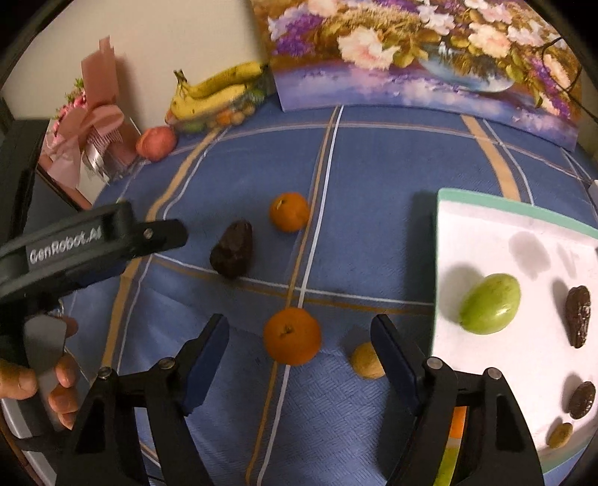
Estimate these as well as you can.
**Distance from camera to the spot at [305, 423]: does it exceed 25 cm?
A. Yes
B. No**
B. No

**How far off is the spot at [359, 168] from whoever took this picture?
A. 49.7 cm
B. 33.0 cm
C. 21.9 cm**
C. 21.9 cm

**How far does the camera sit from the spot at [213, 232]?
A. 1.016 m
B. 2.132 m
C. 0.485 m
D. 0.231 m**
D. 0.231 m

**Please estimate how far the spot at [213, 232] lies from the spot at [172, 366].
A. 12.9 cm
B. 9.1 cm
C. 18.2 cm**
C. 18.2 cm

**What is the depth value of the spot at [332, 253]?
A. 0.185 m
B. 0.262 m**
A. 0.185 m

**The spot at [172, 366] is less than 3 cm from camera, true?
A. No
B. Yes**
A. No

